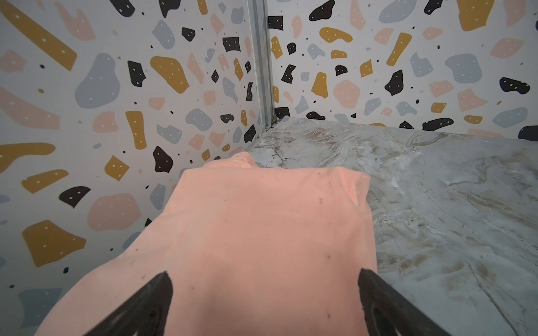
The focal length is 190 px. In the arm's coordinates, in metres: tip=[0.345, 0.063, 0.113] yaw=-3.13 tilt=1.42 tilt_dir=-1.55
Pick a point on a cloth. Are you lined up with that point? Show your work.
Cloth: at (260, 242)
Where the gripper would land if lowered straight down: (270, 327)
Gap right in the picture ≈ -0.005 m
Gap up in the picture ≈ 0.052 m
Picture right, in the arm's axes = (cos(yaw), sin(yaw)) = (cos(-3.13), sin(-3.13)) = (-1.000, -0.012)
Picture up, in the arm's axes = (-sin(yaw), cos(yaw)) = (0.012, -1.000)
Move = gap right × picture right + gap up × picture up = -0.005 × (-1.000, -0.012) + 0.052 × (0.012, -1.000) = (0.006, -0.052) m
Target = tip + move = (0.345, 0.063) + (0.006, -0.052) = (0.351, 0.011) m
Distance to move = √(0.006² + (-0.052)²) = 0.052 m
Lined up (within 0.02 m)? 0.052 ≥ 0.02, so no
